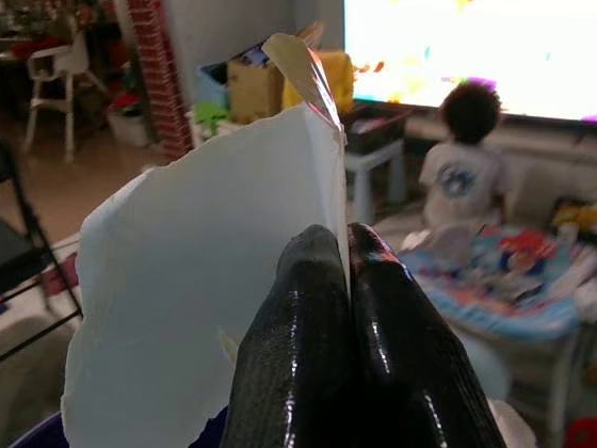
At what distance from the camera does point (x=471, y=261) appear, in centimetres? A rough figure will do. 117
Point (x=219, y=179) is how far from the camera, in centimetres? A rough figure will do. 13
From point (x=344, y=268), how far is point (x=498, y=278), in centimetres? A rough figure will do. 116
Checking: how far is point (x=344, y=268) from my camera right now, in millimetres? 73
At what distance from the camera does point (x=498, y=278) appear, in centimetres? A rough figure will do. 111
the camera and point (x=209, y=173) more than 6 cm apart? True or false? True
